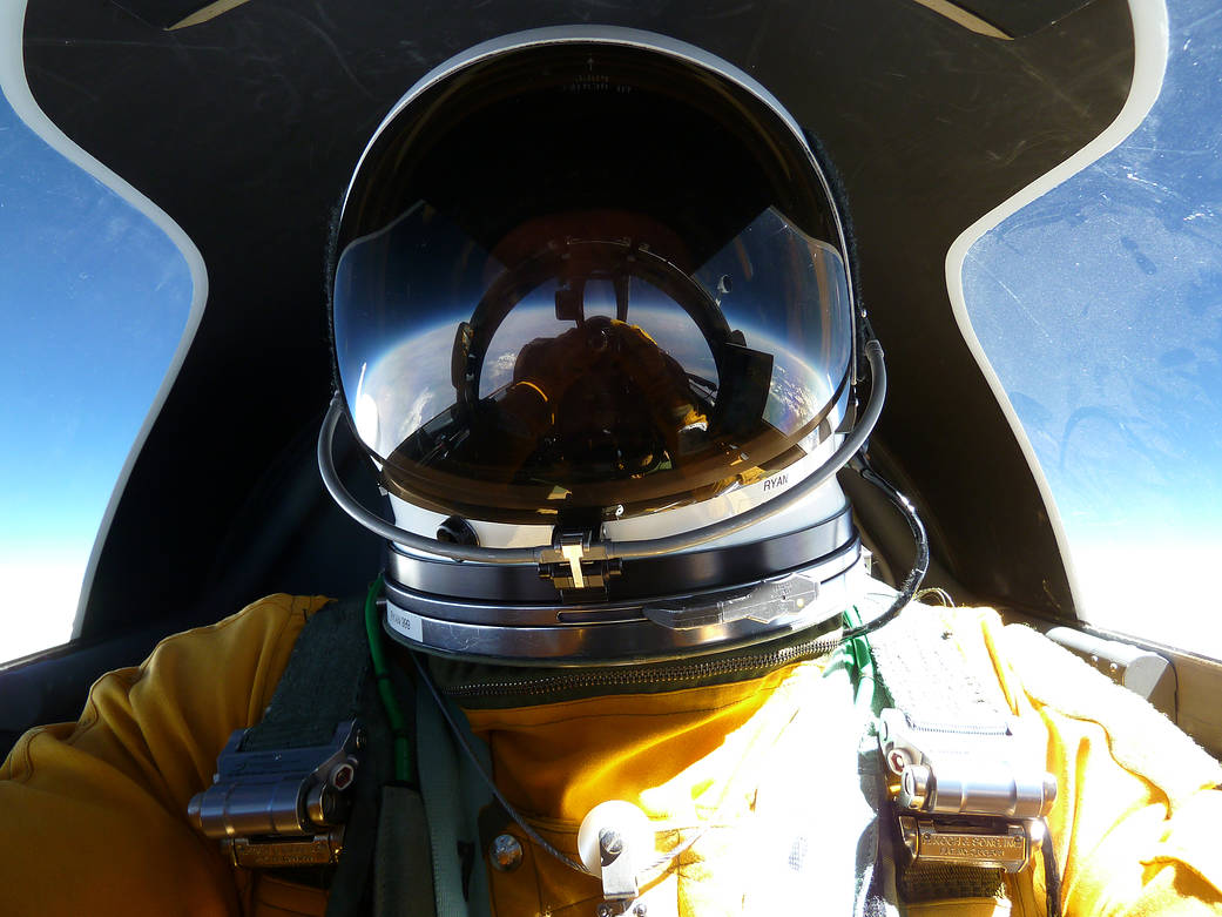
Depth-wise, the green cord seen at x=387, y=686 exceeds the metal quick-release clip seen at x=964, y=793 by 9.8 cm.
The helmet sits 48.9 cm from the camera.
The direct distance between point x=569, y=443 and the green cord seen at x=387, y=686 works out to 19.5 cm.
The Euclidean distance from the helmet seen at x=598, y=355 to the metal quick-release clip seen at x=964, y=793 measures 29.2 cm.
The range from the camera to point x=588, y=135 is 51.1 cm.
